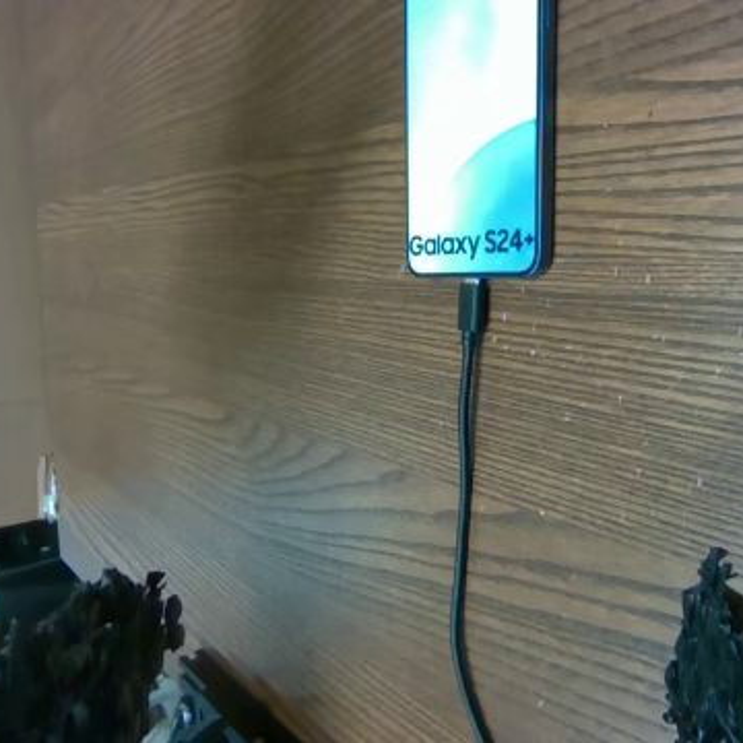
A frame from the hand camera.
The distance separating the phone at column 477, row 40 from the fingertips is 9.2 inches.
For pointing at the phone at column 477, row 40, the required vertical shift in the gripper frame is up.
